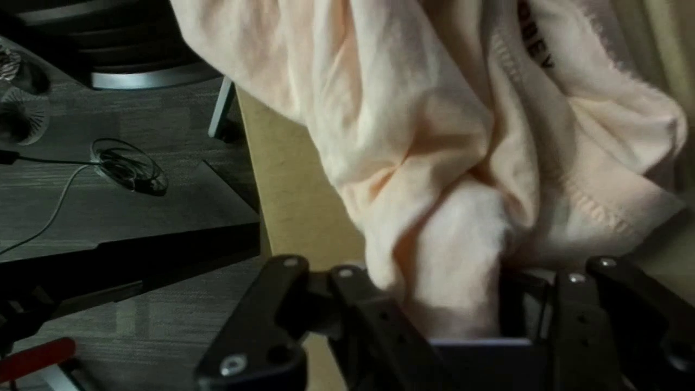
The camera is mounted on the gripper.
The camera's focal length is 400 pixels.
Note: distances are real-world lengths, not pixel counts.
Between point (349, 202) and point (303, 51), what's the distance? 6.0 centimeters
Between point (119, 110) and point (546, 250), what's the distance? 150.2 centimeters
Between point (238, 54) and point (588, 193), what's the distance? 15.2 centimeters
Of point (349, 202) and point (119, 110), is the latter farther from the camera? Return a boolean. true
